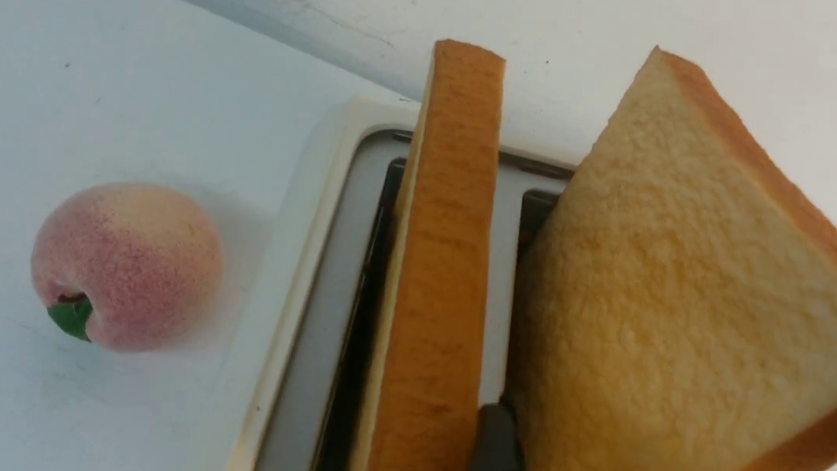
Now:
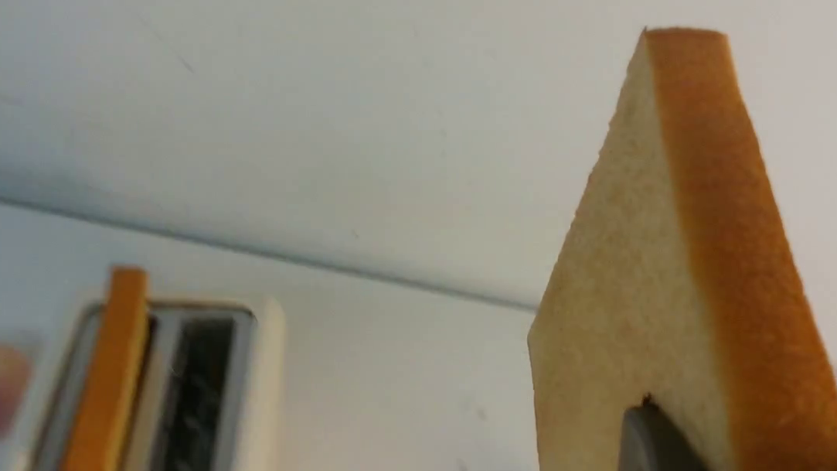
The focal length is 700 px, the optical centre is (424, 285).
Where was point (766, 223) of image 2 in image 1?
moved
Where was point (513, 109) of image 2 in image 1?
out of view
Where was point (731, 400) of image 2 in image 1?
on the gripper
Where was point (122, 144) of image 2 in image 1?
out of view
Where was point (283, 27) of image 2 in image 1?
out of view
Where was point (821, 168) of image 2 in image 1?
out of view
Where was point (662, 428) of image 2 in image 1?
on the gripper
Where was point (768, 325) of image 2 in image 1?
on the gripper
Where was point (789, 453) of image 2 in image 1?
on the gripper
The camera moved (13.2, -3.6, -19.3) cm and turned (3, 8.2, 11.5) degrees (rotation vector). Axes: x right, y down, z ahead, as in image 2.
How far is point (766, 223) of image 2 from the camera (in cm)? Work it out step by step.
In image 1: it moved, so can't triangulate
Depth by eye ≈ 9.6 cm
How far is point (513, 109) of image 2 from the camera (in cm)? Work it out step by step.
In image 1: out of view, so can't triangulate
Depth by eye ≈ 50.7 cm
